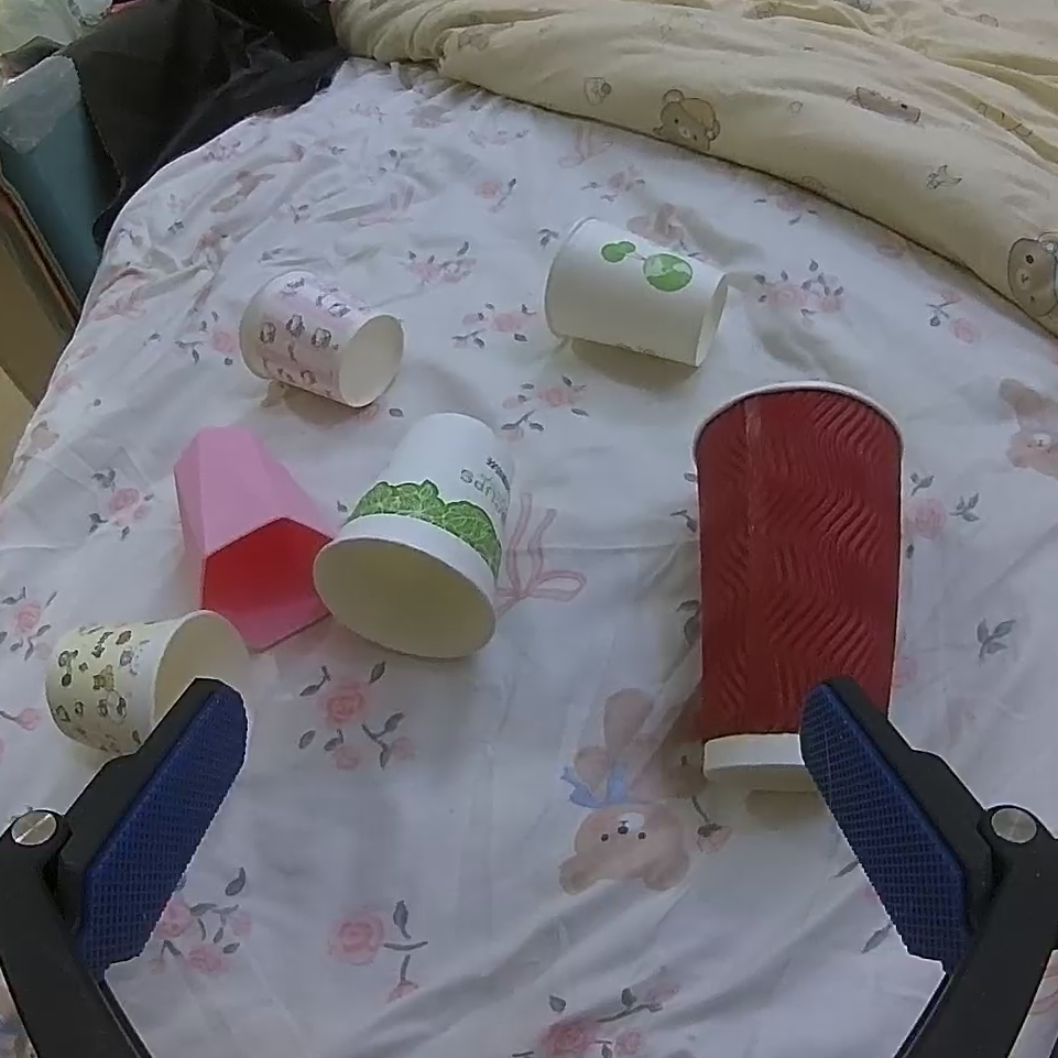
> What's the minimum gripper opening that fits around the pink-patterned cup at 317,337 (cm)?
Roughly 5.7 centimetres
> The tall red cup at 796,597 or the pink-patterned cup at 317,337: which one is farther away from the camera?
The pink-patterned cup
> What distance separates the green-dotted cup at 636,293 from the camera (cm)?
Roughly 32.1 centimetres
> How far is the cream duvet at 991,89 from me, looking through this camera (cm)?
Roughly 39.4 centimetres
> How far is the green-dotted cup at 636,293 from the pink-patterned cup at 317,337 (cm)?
Roughly 16.3 centimetres
